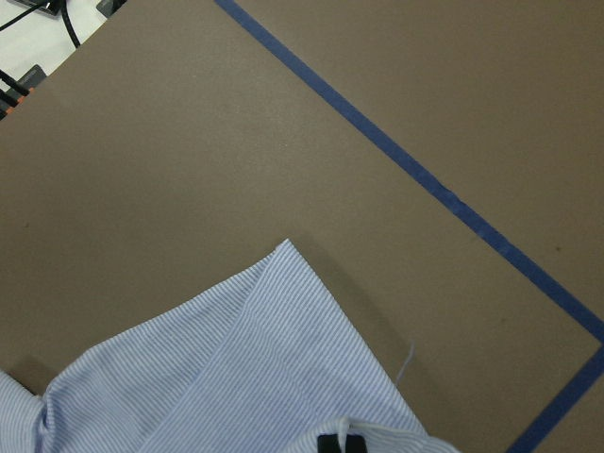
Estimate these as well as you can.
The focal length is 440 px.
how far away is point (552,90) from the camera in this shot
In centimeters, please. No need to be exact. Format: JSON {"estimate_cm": 28}
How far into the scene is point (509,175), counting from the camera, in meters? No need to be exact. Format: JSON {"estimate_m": 0.28}
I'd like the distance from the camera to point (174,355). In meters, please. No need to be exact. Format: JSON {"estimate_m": 0.28}
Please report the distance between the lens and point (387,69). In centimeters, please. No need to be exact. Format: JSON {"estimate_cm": 30}
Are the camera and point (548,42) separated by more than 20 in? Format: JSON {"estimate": false}
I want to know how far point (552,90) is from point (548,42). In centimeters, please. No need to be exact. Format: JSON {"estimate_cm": 3}
